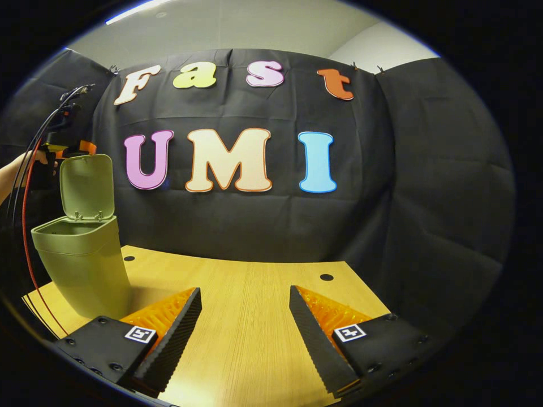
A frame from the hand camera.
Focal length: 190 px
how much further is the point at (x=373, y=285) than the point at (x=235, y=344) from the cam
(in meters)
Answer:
approx. 0.611m
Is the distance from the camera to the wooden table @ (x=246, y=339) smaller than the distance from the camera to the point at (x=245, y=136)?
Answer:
yes
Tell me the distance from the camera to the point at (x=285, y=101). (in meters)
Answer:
approx. 0.756m
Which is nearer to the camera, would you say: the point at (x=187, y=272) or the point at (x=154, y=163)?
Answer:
the point at (x=187, y=272)
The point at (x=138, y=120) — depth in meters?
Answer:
approx. 0.676m
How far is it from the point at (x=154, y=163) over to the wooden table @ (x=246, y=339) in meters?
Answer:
approx. 0.881m
